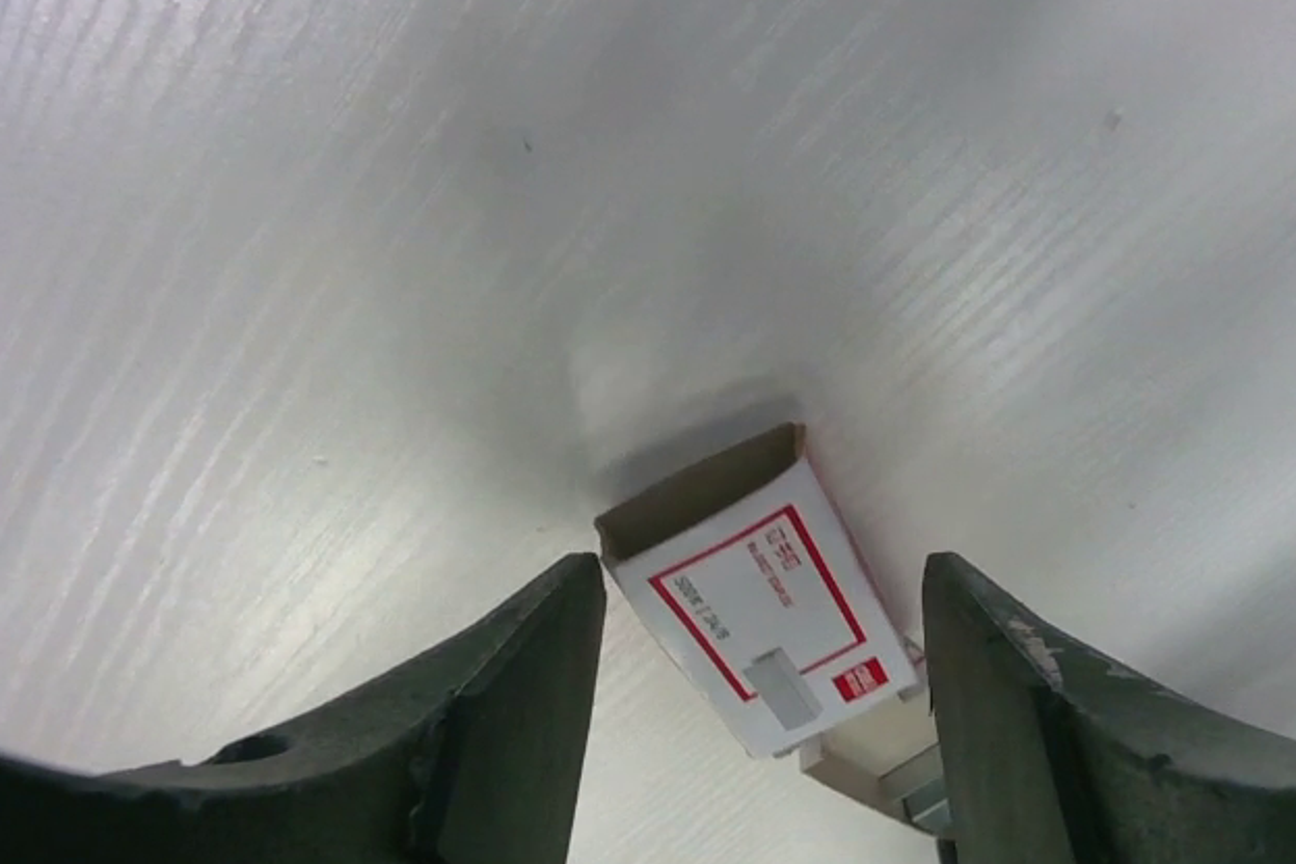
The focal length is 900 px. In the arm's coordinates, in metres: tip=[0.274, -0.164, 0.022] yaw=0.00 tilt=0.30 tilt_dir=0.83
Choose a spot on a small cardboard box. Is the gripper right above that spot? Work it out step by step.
Small cardboard box: at (723, 543)
Where the gripper would land: (760, 573)
Gap right in the picture ≈ -0.006 m
Gap up in the picture ≈ 0.008 m
Picture right, in the arm's axes = (cos(yaw), sin(yaw)) = (cos(0.00), sin(0.00)) = (1.000, 0.000)
Picture up, in the arm's axes = (-sin(yaw), cos(yaw)) = (0.000, 1.000)
Move = gap right × picture right + gap up × picture up = -0.006 × (1.000, 0.000) + 0.008 × (0.000, 1.000) = (-0.006, 0.008) m
New position = tip + move = (0.274, -0.164) + (-0.006, 0.008) = (0.268, -0.156) m
Length of the move = √((-0.006)² + 0.008²) = 0.010 m
Lined up (within 0.02 m)? 0.010 < 0.02, so yes
